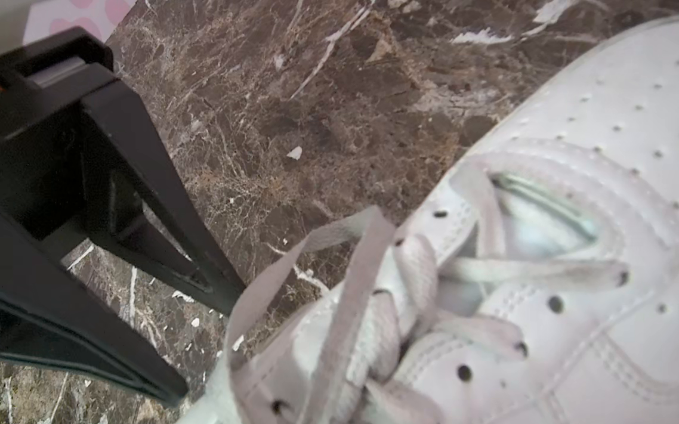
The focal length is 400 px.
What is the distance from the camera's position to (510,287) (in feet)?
0.328

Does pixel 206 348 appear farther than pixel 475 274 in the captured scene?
Yes

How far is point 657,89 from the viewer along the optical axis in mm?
123

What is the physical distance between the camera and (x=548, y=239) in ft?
0.348

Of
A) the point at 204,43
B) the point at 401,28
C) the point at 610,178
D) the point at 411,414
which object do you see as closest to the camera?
the point at 411,414

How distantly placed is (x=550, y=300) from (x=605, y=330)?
0.042ft

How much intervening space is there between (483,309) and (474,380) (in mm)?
16

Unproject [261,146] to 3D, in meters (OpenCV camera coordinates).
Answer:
(-0.053, -0.040, 0.270)

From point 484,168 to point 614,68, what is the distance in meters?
0.049

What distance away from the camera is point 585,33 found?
0.205m

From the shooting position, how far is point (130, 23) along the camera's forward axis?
0.462m

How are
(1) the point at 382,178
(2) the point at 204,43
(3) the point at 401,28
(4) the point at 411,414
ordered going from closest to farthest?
1. (4) the point at 411,414
2. (1) the point at 382,178
3. (3) the point at 401,28
4. (2) the point at 204,43

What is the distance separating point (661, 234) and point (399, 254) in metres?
0.058

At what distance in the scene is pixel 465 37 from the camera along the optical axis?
233 mm

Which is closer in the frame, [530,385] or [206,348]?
[530,385]

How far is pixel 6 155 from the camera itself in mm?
101

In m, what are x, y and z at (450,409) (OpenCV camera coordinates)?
(0.024, 0.041, 0.089)

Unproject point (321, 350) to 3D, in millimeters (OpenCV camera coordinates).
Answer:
(-4, 30, 89)

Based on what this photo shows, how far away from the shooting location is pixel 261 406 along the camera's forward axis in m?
0.087

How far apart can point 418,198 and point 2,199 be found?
0.549ft

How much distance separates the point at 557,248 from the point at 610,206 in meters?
0.015

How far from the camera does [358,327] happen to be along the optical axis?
0.094m

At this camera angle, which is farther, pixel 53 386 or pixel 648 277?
pixel 53 386
